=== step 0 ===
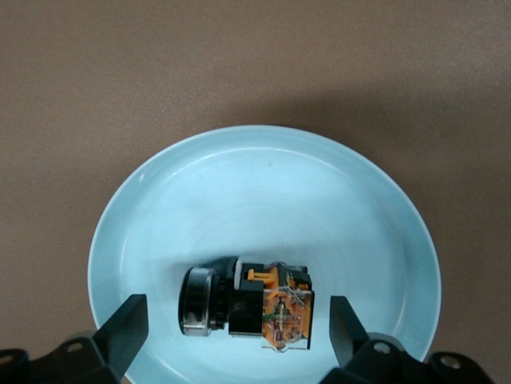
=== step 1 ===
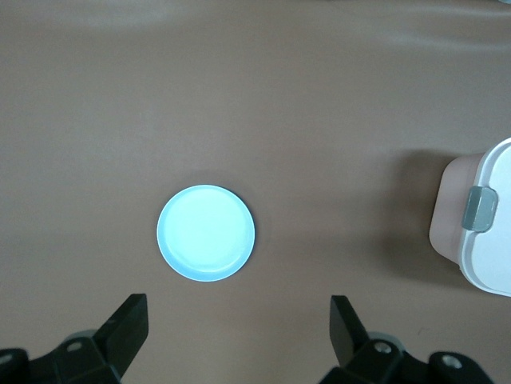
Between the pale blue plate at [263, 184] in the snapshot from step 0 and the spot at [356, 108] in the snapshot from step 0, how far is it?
0.061 m.

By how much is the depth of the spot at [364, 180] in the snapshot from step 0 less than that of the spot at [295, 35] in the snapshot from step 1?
0.423 m.

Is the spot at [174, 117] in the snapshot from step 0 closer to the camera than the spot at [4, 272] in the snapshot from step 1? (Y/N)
Y.

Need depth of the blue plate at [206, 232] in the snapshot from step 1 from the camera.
0.601 m.

